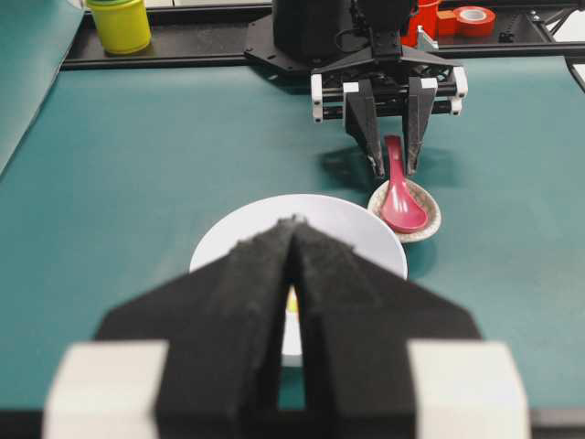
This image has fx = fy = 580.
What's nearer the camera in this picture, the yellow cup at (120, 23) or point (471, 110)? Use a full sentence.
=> Between the yellow cup at (120, 23) and point (471, 110), the one more in the foreground is point (471, 110).
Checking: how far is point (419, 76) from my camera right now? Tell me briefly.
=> Point (419, 76) sits 54.0 cm from the camera.
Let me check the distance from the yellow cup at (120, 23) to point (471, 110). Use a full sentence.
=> The distance of the yellow cup at (120, 23) from point (471, 110) is about 46.8 cm.
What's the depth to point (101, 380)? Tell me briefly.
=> The camera sees point (101, 380) at a depth of 5.9 cm.
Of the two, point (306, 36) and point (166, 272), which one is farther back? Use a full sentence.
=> As for point (306, 36) and point (166, 272), the farther away is point (306, 36).
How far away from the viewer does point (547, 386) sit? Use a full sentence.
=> From the viewpoint of this photo, point (547, 386) is 38.4 cm away.
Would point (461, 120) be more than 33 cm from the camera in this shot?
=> yes
